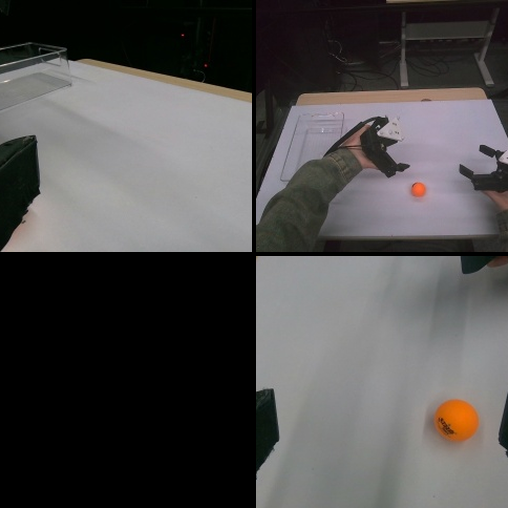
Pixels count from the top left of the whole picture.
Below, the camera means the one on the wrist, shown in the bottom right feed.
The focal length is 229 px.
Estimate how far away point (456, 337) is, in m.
0.285
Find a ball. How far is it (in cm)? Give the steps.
Pixel: (456, 419)
Opposite edges: (447, 439), (466, 401)
Size in the image = sqrt((466 - 447)^2 + (439 - 401)^2) = 42 px
Actual size ≈ 3.9 cm
Distance = focal length * actual size / size in the image = 229 * 3.9 / 42 = 21.3 cm
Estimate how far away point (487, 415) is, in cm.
23.8
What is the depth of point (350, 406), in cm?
27.2
